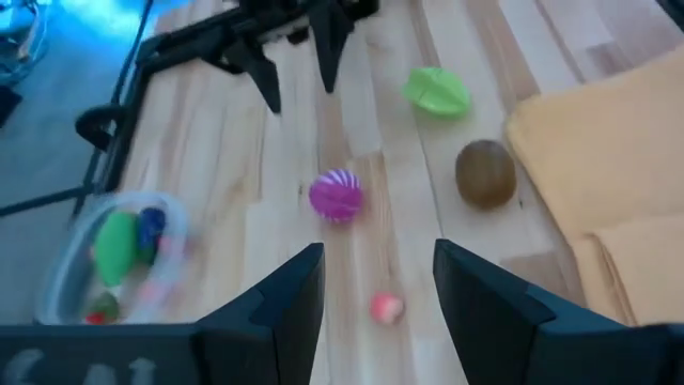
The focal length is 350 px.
Quick one: point x=569, y=92 nearer the lens than point x=662, y=150? Yes or no?
no
Which is more close to camera, point x=17, y=90 or point x=486, y=364?
point x=486, y=364
Taking depth into account, what's the distance between point x=288, y=27 and point x=662, y=150 (inches)? A rough figure will do. Just the number.
14
How far is point x=288, y=27 from where the picture was taken (inches)? A rough figure will do. Just the number.
14
Report the depth value at point x=139, y=131. I need it in inches. A rough figure will do. Just the number.
22
What's the spatial distance between point x=486, y=364 and point x=17, y=90 (inches)? A rough figure will do. Just the number.
164
